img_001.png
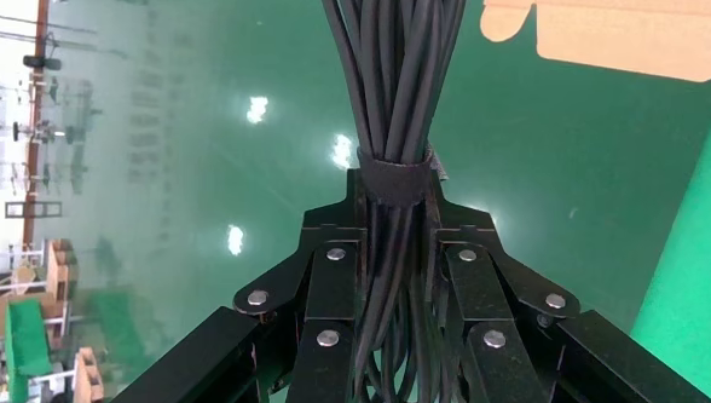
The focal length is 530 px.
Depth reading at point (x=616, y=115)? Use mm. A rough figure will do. 437 millimeters
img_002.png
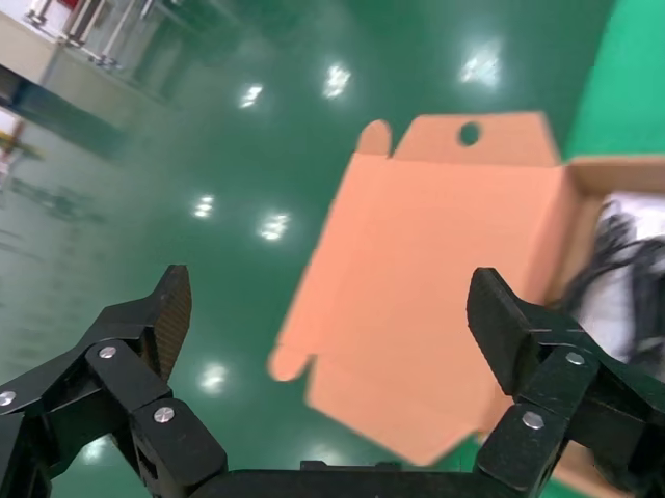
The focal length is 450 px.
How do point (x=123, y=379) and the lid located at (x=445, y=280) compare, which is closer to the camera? Point (x=123, y=379)
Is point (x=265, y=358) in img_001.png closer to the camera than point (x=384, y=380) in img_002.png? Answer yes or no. Yes
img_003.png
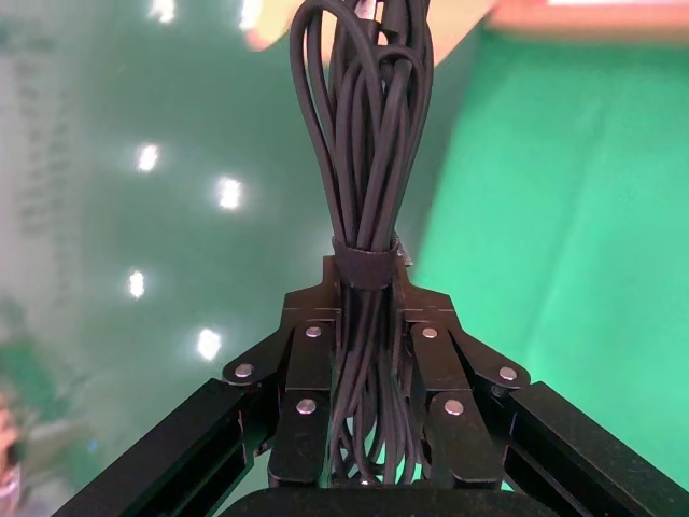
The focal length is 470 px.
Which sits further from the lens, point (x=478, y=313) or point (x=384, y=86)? Point (x=478, y=313)
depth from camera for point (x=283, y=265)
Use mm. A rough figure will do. 526 millimeters
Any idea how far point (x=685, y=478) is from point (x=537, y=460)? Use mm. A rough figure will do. 300 millimeters
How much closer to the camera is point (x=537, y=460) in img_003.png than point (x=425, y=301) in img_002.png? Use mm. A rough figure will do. 337 millimeters
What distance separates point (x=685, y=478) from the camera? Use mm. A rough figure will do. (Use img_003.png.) 309 millimeters
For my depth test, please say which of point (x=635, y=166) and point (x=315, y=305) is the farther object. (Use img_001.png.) Point (x=635, y=166)
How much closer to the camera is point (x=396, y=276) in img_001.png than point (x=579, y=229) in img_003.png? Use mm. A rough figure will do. 180 millimeters
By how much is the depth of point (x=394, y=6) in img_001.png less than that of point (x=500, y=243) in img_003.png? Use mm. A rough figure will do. 240 millimeters
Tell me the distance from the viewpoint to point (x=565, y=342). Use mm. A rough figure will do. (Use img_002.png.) 116 millimeters
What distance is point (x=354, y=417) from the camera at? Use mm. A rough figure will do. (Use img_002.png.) 444 millimeters
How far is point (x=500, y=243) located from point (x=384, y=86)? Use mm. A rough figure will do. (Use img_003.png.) 264 millimeters
